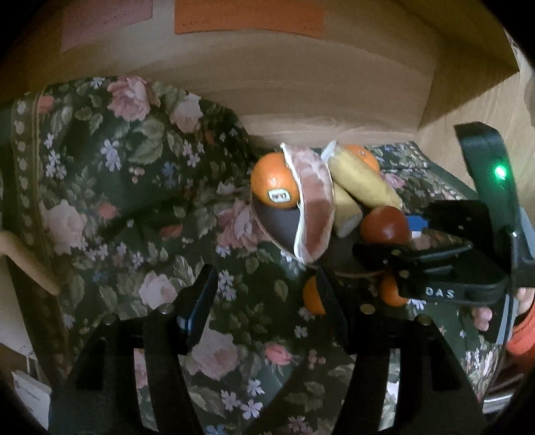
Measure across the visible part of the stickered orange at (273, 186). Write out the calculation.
Physical size ≈ 5.5 cm
Opposite edges: (260, 158), (284, 208)
Apparent size = √((284 - 260)² + (208 - 158)²) = 55 px
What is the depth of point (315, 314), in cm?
14.7
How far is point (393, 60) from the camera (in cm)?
24.1
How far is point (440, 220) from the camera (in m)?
0.139
